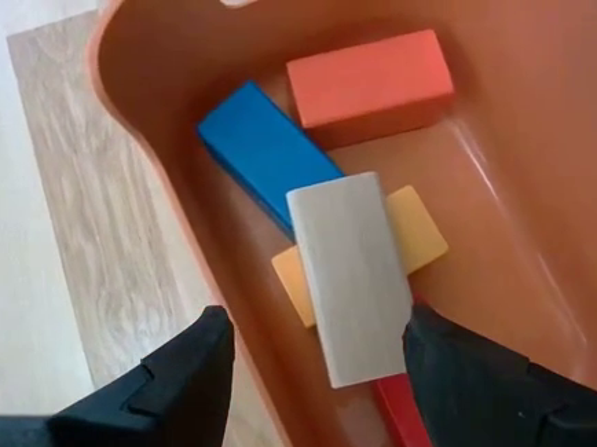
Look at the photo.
> If the gripper were directly over the blue block @ 262,149 but should be over the orange-red block @ 372,88, which way should it shift to correct the error, left or right?
Right
> From the camera's perspective, is 'to the left of the orange-red block @ 372,88' a wrong description of where the blue block @ 262,149 is?
No
